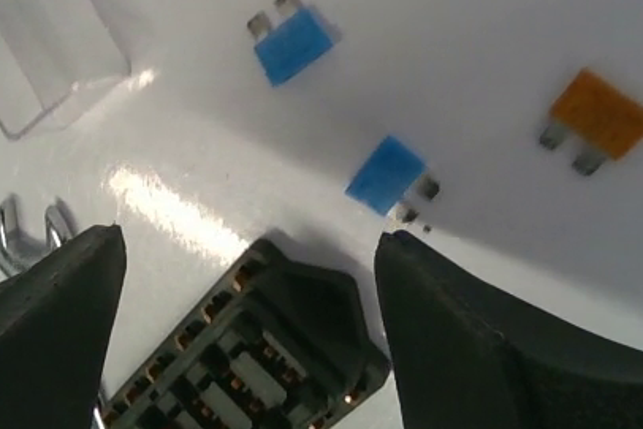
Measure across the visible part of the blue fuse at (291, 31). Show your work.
Physical size ≈ 1.9 cm
Endpoints: (259, 57), (314, 15)
Size in the image = √((314 - 259)² + (57 - 15)²) = 69 px
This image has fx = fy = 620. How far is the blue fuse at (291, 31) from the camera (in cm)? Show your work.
Depth = focal length × physical size / size in the image = 620 × 1.9 / 69 = 17.1 cm
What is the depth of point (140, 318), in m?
0.211
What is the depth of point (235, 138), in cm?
17.9
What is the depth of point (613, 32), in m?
0.133
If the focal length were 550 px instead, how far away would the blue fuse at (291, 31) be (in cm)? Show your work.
Depth = focal length × physical size / size in the image = 550 × 1.9 / 69 = 15.1 cm
